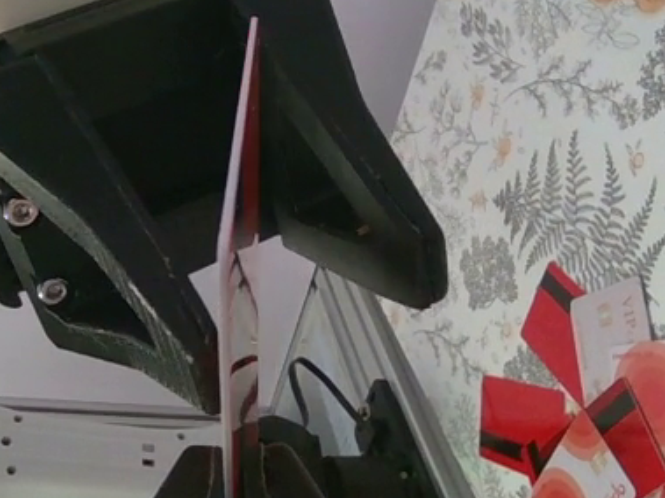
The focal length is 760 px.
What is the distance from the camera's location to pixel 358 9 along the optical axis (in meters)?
0.68

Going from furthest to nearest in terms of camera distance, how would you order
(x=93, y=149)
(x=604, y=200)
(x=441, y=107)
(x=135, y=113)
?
1. (x=441, y=107)
2. (x=604, y=200)
3. (x=135, y=113)
4. (x=93, y=149)

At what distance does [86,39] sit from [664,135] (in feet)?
1.06

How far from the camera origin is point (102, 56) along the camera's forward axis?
152mm

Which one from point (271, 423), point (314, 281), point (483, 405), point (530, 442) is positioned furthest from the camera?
point (314, 281)

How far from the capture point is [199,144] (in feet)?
0.58

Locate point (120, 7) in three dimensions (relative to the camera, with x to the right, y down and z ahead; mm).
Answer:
(-46, -52, 156)

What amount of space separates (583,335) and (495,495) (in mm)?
132

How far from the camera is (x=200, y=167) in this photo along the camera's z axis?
181 millimetres

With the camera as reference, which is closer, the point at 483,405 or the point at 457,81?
the point at 483,405

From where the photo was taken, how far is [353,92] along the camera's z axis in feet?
0.46

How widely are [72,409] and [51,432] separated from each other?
41.7 cm

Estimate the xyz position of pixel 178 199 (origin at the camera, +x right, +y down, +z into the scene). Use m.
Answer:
(-0.038, -0.012, 0.178)

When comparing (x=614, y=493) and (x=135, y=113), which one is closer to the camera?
(x=135, y=113)

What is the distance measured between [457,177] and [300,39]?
440 millimetres

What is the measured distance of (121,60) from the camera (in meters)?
0.15

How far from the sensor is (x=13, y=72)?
13.8cm

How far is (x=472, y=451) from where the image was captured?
1.736 ft

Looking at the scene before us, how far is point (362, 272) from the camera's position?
0.15 meters

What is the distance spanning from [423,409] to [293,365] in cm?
29.0

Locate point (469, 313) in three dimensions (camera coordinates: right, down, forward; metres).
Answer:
(0.093, 0.044, 0.549)

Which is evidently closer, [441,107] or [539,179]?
[539,179]

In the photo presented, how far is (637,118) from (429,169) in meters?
0.23
